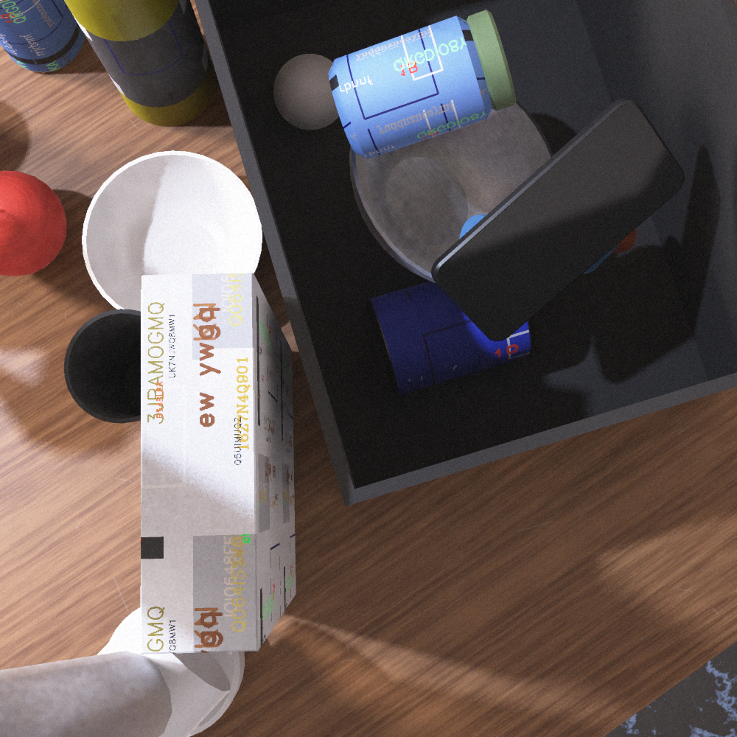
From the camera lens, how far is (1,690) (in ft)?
1.297

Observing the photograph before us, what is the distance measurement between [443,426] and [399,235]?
153 millimetres

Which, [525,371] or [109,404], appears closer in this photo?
[109,404]

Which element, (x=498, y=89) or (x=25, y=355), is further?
(x=25, y=355)

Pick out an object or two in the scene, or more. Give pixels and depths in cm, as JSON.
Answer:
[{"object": "bowl", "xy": [168, 225], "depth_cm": 77.5}, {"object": "ball", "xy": [306, 92], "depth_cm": 73.4}]

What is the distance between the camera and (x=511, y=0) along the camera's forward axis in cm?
80.1

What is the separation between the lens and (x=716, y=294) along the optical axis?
70.0 cm

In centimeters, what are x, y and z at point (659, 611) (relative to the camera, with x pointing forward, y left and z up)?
(74.4, -21.9, -18.3)

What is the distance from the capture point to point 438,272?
23.68 inches

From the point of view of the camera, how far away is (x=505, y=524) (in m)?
0.751

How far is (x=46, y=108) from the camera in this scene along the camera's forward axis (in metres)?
0.791

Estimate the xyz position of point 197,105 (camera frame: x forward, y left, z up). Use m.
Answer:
(0.775, 0.134, 0.207)

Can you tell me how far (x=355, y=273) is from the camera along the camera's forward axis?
0.772m

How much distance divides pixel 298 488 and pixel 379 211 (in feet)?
0.718

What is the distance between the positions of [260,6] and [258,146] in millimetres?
109

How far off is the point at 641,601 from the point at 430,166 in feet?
1.193

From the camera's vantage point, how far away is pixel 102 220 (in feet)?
2.440

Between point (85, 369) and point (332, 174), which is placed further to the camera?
point (332, 174)
